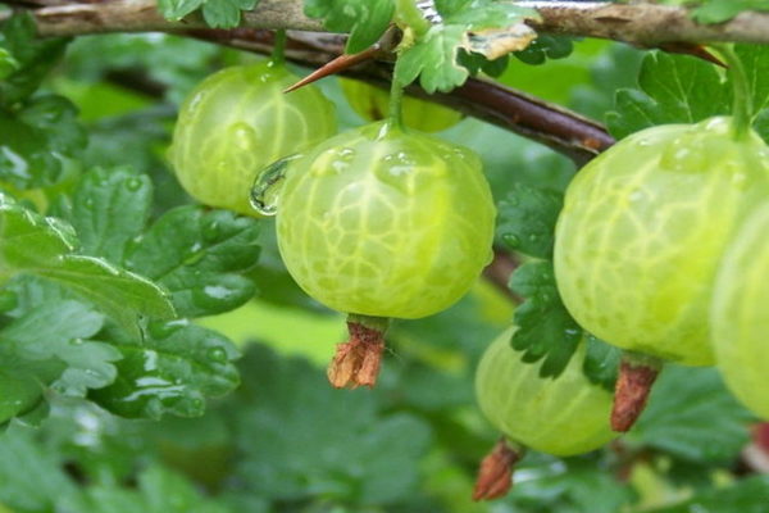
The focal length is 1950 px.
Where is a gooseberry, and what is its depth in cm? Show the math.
Position in the image: (385, 232)
Edges: (331, 378), (423, 135)
Span in the image = √((423 − 331)² + (378 − 135)²) = 260 px
Real span ≈ 2.1 cm
Depth = focal length × real span ÷ span in the image = 1950 × 2.1 ÷ 260 = 15.8 cm
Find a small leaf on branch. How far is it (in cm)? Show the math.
Position in the image: (542, 319)
Edges: (529, 262), (556, 376)
Span in the image = √((556 − 529)² + (376 − 262)²) = 117 px
Real span ≈ 1.1 cm
Depth = focal length × real span ÷ span in the image = 1950 × 1.1 ÷ 117 = 18.3 cm
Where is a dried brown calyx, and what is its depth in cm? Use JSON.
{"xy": [632, 389], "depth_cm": 15.1}
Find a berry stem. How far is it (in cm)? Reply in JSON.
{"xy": [738, 91], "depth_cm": 14.6}
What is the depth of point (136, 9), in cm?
18.3
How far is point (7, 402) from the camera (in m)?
0.170
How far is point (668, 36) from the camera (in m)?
0.144
